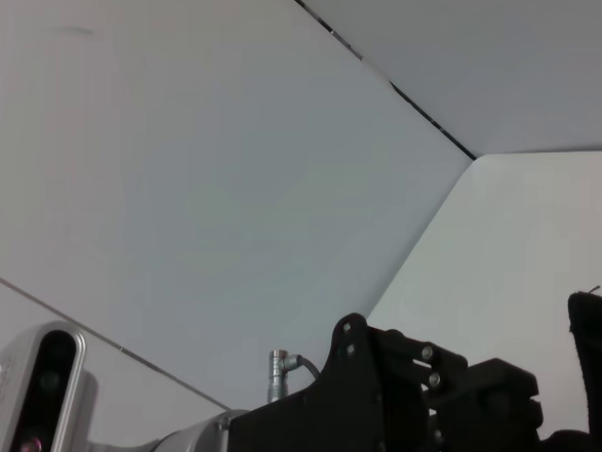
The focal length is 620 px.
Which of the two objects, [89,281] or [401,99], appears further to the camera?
[401,99]

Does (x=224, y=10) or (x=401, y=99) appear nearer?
(x=224, y=10)

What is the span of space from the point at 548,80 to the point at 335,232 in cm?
29.4

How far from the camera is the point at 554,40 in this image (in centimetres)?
49.0

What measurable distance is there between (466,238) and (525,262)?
114 millimetres

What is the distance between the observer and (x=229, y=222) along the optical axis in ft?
2.26

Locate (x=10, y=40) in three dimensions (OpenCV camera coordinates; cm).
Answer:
(-27.1, -17.4, 59.2)

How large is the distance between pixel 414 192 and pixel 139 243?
0.34m

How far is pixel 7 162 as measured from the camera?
1.978ft

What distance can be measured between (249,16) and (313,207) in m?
0.22

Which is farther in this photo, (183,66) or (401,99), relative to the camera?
(401,99)

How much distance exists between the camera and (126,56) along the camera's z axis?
63.0cm

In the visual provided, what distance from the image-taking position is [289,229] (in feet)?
2.35

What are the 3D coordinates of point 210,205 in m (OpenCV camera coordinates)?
(-0.098, -0.022, 0.678)

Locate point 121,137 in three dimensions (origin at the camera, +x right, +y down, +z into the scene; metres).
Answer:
(-0.182, -0.090, 0.637)

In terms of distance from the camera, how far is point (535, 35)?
497 millimetres

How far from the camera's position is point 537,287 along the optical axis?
536mm

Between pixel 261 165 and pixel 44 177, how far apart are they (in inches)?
8.68

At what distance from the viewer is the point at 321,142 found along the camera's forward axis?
28.30 inches

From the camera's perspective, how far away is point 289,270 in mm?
721

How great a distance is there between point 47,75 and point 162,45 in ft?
0.38
